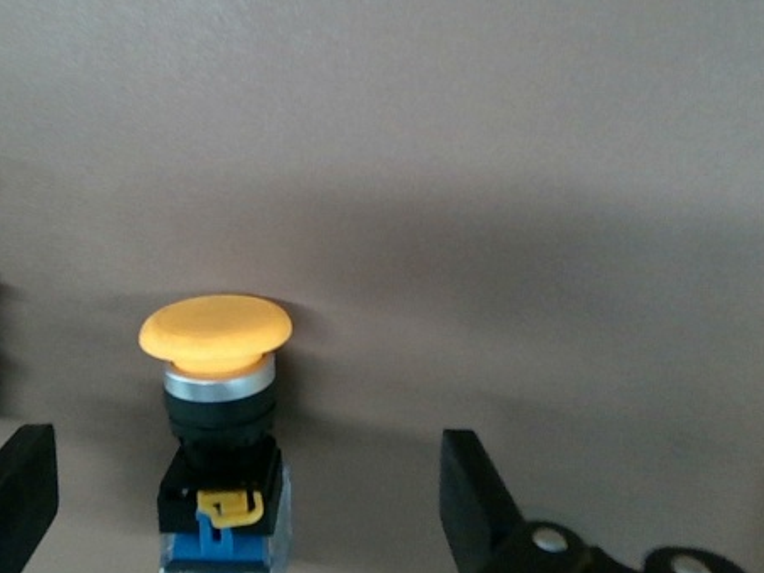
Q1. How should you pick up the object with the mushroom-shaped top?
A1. Close your fingers gently around the sides of its body, and avoid pressing down on the top.

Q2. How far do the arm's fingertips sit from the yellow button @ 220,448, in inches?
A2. Roughly 0.4 inches.

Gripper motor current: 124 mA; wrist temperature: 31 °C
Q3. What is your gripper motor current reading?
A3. My gripper motor current reads 124 mA.

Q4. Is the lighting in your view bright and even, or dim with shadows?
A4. It is fairly dim, with soft shadows across the grey surface.

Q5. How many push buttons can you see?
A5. Just one.

